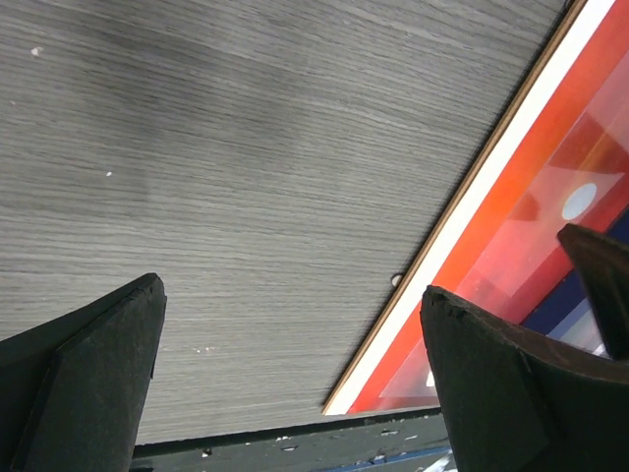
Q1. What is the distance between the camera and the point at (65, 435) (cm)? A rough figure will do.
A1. 8

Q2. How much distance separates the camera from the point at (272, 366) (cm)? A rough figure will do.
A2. 26

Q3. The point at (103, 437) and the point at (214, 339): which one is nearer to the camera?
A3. point at (103, 437)

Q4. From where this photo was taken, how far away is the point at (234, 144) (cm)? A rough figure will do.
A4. 17

